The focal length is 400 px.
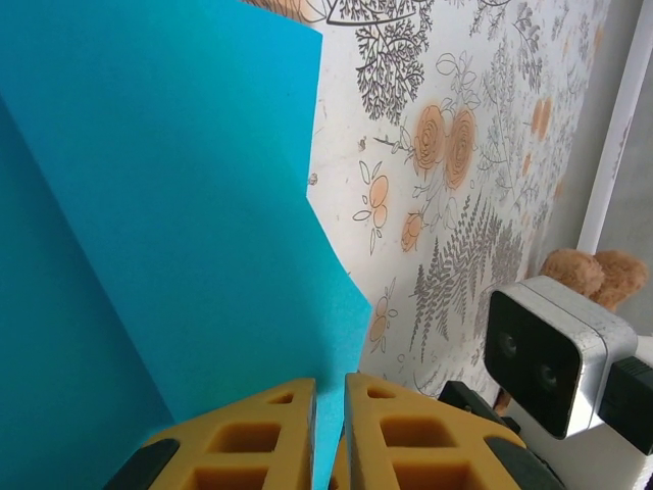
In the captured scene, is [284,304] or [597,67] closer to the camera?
[284,304]

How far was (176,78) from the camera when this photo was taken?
0.214ft

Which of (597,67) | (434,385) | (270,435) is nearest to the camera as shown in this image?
(270,435)

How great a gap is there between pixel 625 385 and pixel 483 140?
150 millimetres

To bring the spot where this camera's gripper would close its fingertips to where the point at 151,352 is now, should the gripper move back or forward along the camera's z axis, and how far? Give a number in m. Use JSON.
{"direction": "back", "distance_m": 0.020}

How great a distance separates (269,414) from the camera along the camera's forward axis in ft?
0.235

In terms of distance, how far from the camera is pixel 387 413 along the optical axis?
0.232 ft

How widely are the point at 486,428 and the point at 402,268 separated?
0.114 metres

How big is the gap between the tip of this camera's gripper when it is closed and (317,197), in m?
0.053

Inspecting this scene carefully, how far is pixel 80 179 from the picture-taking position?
6.0cm

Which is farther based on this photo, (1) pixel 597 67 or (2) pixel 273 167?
(1) pixel 597 67

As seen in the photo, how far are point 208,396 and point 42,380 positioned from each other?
1.18 inches

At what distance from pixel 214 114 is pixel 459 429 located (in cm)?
6.8

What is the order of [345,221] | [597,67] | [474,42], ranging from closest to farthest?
[345,221] < [474,42] < [597,67]

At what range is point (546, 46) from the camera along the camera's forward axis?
0.298 meters

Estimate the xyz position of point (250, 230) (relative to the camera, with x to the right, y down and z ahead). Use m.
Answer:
(-0.014, -0.003, 0.081)

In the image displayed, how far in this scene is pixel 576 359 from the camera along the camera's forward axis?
119mm

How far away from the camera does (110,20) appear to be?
58 mm

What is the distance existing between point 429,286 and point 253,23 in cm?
16.3

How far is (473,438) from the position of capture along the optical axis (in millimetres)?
62

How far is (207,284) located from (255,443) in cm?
3.0

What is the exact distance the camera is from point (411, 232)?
176 millimetres

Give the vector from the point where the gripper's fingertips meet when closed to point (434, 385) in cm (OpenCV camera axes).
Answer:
(7.3, 5.9, 17.4)

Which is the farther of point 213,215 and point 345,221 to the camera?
point 345,221

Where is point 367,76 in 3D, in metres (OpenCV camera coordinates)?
(0.014, -0.051, 0.121)

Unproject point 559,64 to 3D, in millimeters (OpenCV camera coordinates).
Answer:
(212, -161, 354)

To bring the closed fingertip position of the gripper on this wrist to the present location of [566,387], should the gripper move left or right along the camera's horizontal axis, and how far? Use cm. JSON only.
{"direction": "right", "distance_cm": 7.5}
